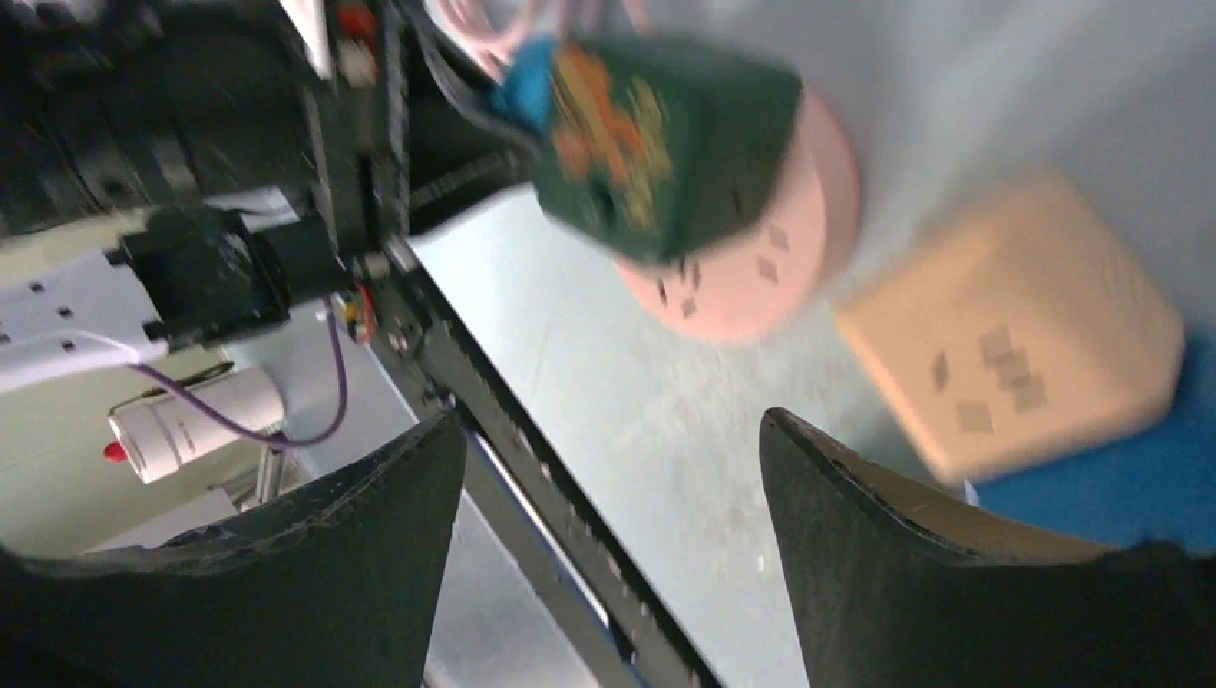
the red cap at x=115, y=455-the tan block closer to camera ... tan block
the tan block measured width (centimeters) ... 7
